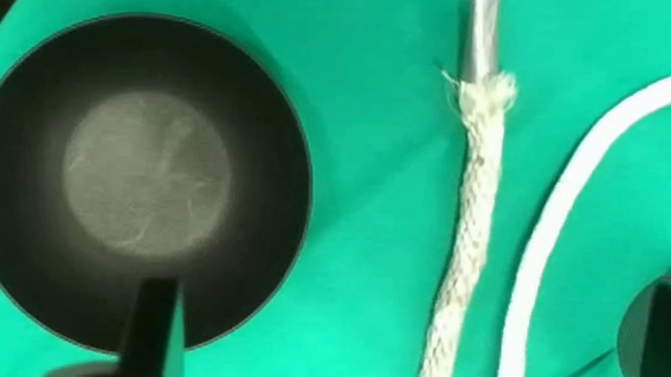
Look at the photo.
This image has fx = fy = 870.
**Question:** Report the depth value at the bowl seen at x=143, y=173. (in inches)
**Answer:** 18.8

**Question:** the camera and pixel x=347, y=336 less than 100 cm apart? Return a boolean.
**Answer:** true

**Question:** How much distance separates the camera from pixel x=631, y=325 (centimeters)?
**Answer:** 53.2

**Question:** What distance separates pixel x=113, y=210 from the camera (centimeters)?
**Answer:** 47.7

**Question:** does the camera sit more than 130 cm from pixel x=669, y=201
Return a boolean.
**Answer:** false

